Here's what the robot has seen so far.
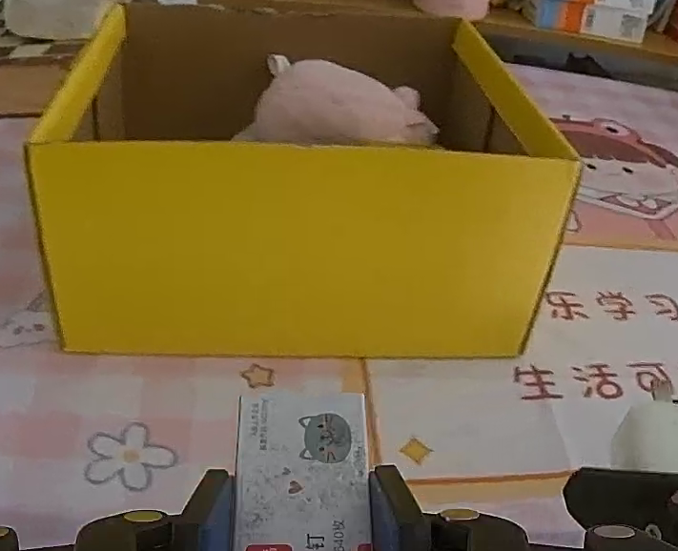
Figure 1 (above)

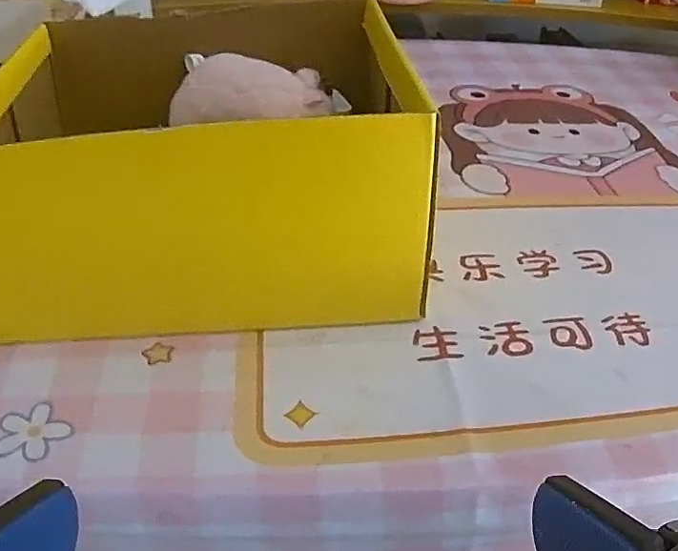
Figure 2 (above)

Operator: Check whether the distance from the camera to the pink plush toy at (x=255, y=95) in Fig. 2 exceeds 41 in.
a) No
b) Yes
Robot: a
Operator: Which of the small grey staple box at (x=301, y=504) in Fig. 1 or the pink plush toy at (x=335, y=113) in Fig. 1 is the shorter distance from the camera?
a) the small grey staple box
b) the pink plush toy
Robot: a
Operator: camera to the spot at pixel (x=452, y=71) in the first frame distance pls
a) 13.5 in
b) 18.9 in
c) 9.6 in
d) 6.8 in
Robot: b
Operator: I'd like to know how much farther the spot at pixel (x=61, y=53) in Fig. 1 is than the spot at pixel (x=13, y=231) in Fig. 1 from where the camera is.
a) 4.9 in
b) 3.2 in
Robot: a
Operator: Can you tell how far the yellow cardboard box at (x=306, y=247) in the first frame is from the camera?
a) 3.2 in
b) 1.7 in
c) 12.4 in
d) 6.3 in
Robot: c
